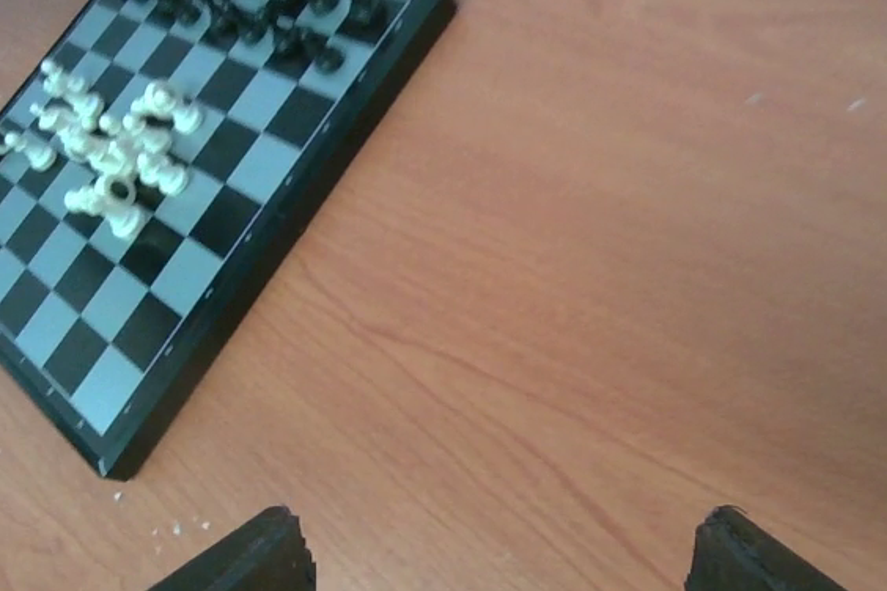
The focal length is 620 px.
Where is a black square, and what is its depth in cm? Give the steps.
Position in the image: (153, 319)
Edge pixels: (127, 356), (165, 304)
Apparent span = sqrt((165 - 127)**2 + (356 - 304)**2) = 64 px
Real span ~ 3.0 cm
Depth = focal length * real span / apparent span = 620 * 3.0 / 64 = 29.1 cm
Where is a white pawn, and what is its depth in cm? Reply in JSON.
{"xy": [161, 173], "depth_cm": 31.1}
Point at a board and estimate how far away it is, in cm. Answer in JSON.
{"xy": [107, 327], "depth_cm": 30.1}
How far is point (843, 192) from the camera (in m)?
0.218
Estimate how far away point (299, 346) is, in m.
0.277
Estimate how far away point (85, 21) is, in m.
0.413
